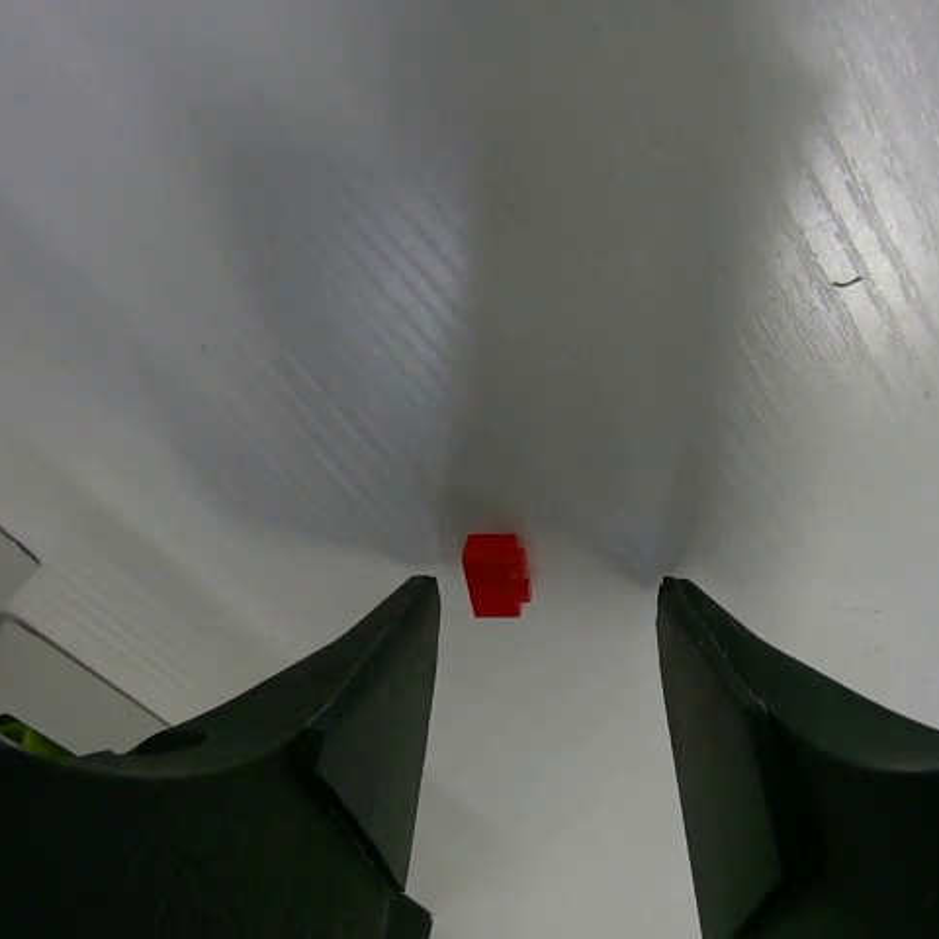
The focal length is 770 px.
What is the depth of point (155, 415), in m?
0.142
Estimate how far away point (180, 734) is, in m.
0.076
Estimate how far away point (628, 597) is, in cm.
15.8
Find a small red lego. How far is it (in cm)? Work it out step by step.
Pixel: (495, 574)
Opposite edges: (496, 533), (496, 617)
Span in pixels = 617 - 533 = 84 px
Real span ≈ 1.7 cm
Distance = focal length · real span / span in pixels = 770 · 1.7 / 84 = 15.6 cm
